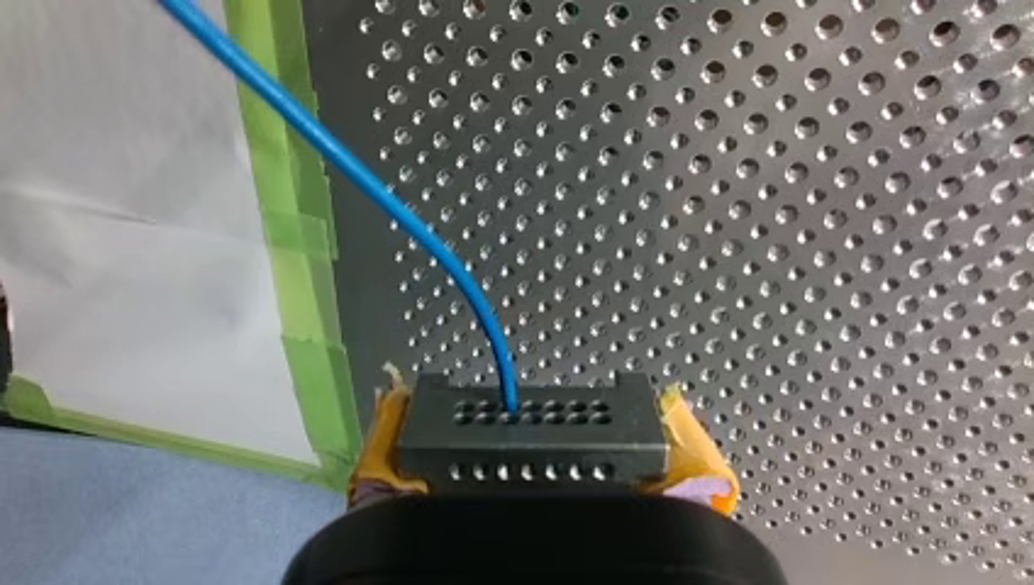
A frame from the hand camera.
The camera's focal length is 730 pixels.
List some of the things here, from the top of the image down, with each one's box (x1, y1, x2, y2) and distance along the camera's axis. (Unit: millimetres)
1. white paper sheet: [0, 0, 317, 463], 478 mm
2. green masking tape: [0, 0, 361, 490], 388 mm
3. blue fabric: [0, 429, 344, 585], 637 mm

